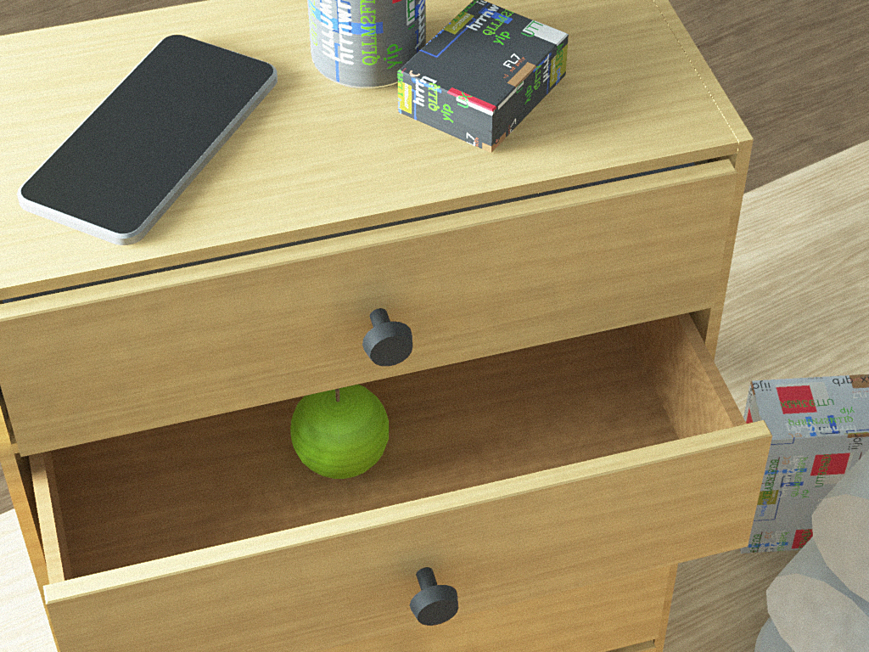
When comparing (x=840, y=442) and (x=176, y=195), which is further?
(x=840, y=442)

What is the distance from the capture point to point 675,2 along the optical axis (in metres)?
3.425

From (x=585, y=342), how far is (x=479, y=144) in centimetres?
26.4

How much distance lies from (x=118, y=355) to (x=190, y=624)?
15.7 centimetres

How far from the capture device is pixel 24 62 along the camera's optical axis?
39.63 inches

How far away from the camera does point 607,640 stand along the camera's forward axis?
1288 mm

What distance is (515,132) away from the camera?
3.165 feet

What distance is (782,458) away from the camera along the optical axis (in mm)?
1421

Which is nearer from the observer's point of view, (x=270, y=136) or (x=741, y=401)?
(x=270, y=136)

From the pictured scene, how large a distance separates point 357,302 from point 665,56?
234 mm

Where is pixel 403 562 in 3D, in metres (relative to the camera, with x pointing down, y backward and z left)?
(0.132, -0.978, 0.017)

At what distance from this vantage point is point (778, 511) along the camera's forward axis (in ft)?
4.838

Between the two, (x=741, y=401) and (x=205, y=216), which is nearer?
(x=205, y=216)

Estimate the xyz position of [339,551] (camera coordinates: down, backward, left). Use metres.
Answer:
(0.123, -0.953, 0.052)

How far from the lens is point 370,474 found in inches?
43.52

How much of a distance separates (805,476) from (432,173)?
2.037ft

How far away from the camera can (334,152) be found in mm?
954
